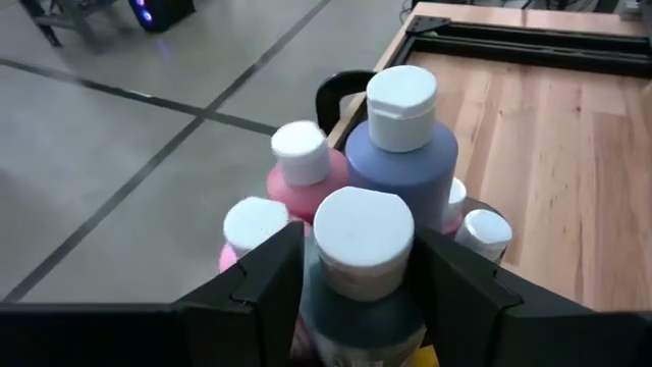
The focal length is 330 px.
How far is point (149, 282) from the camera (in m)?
1.25
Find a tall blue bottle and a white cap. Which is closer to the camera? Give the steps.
Tall blue bottle: pixel (400, 153), depth ~ 13.7 cm
White cap: pixel (364, 229), depth ~ 9.2 cm
Comparison: 9.2 < 13.7
Answer: white cap
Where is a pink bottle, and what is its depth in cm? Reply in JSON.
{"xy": [301, 167], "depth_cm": 15.9}
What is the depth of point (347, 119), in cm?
41.5
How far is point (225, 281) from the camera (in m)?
0.07
